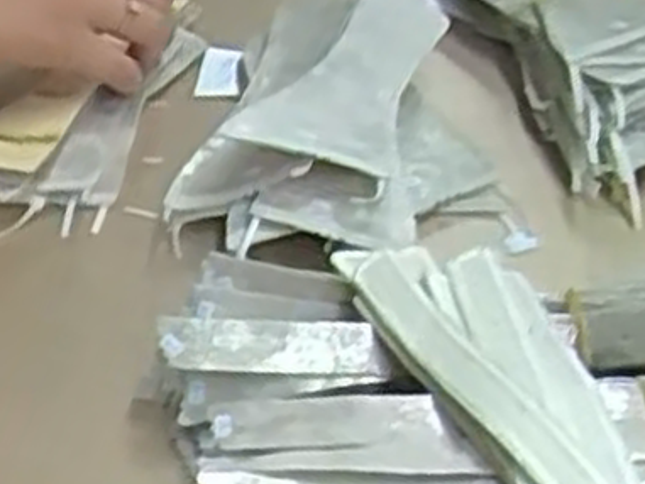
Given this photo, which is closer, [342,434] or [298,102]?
[342,434]

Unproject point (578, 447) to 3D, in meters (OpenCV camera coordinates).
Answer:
(0.071, 0.058, 0.375)

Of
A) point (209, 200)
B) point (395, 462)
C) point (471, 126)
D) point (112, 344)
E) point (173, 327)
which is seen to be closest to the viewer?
point (395, 462)

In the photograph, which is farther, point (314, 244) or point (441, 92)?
point (441, 92)

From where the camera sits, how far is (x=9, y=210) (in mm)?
557

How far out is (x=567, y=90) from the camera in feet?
1.92

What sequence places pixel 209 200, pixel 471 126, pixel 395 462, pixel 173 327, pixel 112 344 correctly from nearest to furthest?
pixel 395 462, pixel 173 327, pixel 112 344, pixel 209 200, pixel 471 126

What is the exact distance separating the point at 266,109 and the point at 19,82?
0.400 ft

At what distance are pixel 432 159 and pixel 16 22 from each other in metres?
0.19

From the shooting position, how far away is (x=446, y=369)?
1.362ft

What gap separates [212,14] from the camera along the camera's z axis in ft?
2.65

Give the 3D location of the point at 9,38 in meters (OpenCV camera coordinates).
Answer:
(-0.135, -0.088, 0.563)

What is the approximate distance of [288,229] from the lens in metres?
0.52

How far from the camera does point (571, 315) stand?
464mm

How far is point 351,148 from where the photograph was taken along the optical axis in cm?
52.0

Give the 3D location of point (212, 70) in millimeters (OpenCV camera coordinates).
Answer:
(-55, -85, 653)

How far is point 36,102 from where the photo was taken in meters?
0.58

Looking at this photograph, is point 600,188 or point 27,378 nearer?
point 27,378

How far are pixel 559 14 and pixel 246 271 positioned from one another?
23.0 cm

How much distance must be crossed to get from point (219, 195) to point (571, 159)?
15.1 cm

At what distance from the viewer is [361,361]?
44.5cm

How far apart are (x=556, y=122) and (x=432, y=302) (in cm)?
18.3

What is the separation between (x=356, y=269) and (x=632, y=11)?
21.8 cm
